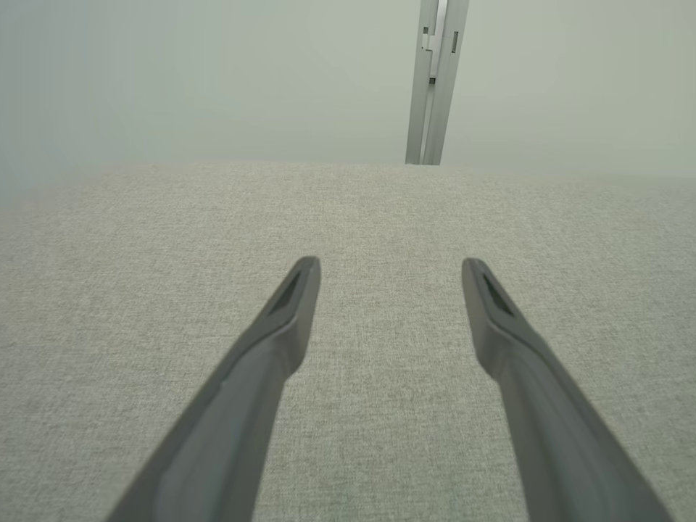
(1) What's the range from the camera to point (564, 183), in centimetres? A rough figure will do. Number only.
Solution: 41
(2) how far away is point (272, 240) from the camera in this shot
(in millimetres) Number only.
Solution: 297
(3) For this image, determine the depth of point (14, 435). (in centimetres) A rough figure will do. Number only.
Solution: 18
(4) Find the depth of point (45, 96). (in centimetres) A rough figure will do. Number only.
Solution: 69
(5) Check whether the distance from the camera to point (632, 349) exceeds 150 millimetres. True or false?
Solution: True
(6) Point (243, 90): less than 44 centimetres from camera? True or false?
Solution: False
